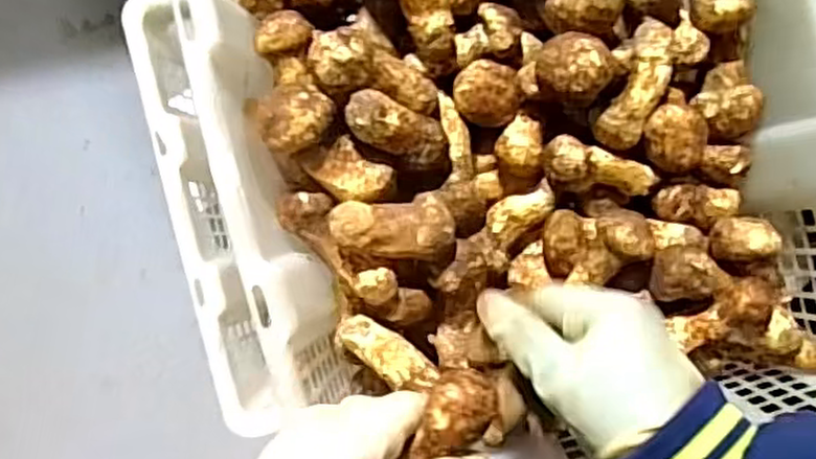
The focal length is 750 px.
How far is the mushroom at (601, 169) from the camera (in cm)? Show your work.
Edge pixels: (542, 152), (648, 193)
Actual size ~ 7.3 cm
Apparent size = sqrt((648 - 542)**2 + (193 - 152)**2) = 114 px
Depth = focal length * actual size / apparent size = 750 * 7.3 / 114 = 48.0 cm
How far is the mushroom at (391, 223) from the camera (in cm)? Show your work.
Edge pixels: (328, 227), (455, 227)
Actual size ~ 7.7 cm
Apparent size = 455 - 328 = 127 px
Depth = focal length * actual size / apparent size = 750 * 7.7 / 127 = 45.5 cm
